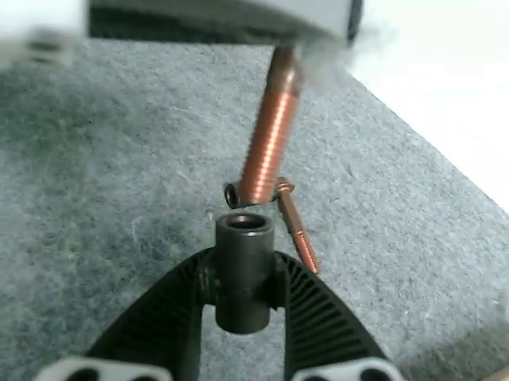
**Width across the black sleeve, please.
A) 1.0 inches
B) 0.5 inches**
A

**Can u tell how long the black sleeve is
A) 1.1 inches
B) 1.5 inches**
B

**Please report the distance between the lens and the black sleeve.
A) 8.1 inches
B) 4.4 inches
C) 2.4 inches**
B

